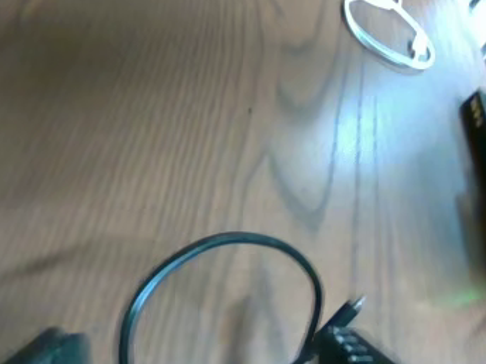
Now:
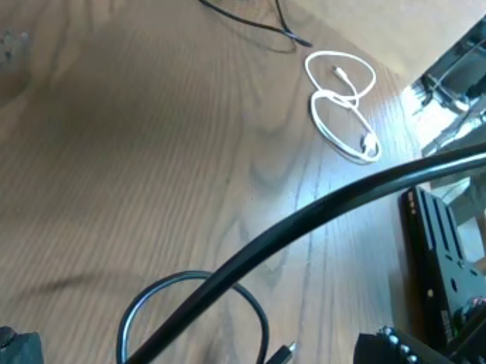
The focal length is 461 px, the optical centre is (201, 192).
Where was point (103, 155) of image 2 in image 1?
[94, 97]
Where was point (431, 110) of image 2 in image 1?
[483, 8]
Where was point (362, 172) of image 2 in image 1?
[413, 84]
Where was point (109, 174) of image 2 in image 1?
[103, 118]
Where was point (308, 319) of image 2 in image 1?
[362, 265]
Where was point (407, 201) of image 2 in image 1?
[470, 110]
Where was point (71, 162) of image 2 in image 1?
[54, 110]
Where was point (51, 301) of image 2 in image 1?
[40, 281]
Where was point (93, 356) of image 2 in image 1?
[98, 342]
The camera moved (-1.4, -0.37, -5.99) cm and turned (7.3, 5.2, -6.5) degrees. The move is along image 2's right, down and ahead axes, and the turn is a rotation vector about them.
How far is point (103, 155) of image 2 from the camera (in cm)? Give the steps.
Same point in image 1: (94, 97)
Lens distortion: small
Without the rotation = (94, 97) rotated by (-7.3, -5.2, 6.5) degrees = (60, 141)
Disparity in x = 60 - 103 = -43 px
Pixels from centre = 60 - 201 = -141 px
Depth = (focal length * move right - pixels from centre * move ahead) / disparity = (461 * (-1.4) - (-141) * (-5.99)) / (-43) = (-645.4 - 844.59) / (-43) = -1489.99 / (-43) = 34.7 cm
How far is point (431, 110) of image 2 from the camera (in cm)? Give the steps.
Same point in image 1: (483, 8)
Lens distortion: small
Without the rotation = (483, 8) rotated by (-7.3, -5.2, 6.5) degrees = (434, 108)
Disparity in x = 434 - 431 = 3 px, too small to triangulate
Depth ~ 326.4 cm
